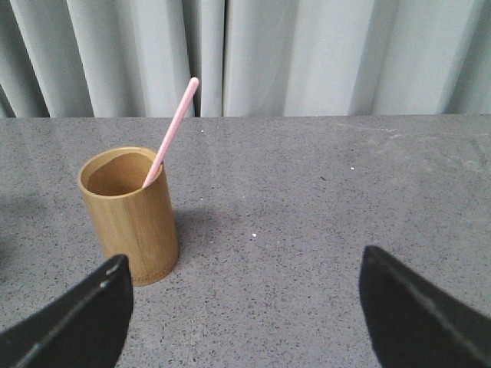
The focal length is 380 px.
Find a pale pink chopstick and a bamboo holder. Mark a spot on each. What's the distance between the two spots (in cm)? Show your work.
Pale pink chopstick: at (173, 130), depth ≈ 35.4 cm
Bamboo holder: at (130, 215), depth ≈ 34.6 cm
Difference across the image ≈ 8.7 cm
Depth difference = 35.4 - 34.6 = 0.8 cm
Straight-line distance = √(difference across the image² + depth difference²) = √(8.7² + 0.8²) = 8.7 cm
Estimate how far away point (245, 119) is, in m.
0.703
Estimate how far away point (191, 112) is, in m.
0.718
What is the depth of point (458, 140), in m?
0.640
